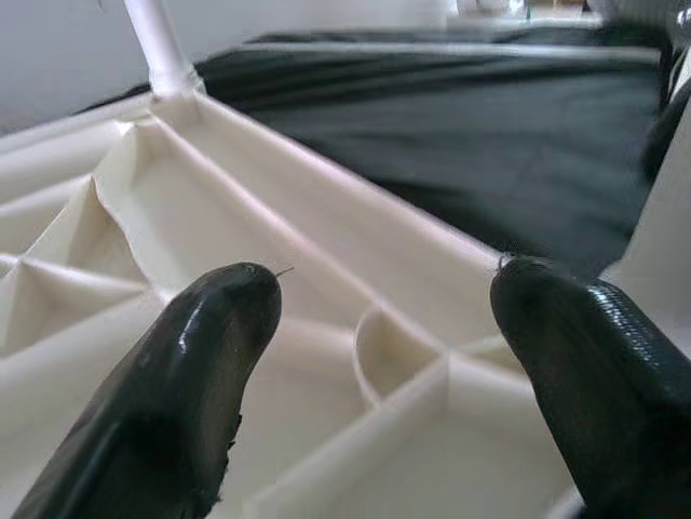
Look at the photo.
The depth of the spot at <611, 473> is 6.5cm.
The spot at <590, 371> is at a depth of 6.7cm.
The spot at <662, 360> is at a depth of 6.1cm.
The Euclidean distance from the spot at <582, 398> to the spot at <611, 473> measures 1.1cm.
From the lens, the spot at <553, 321> is about 7.6cm away.
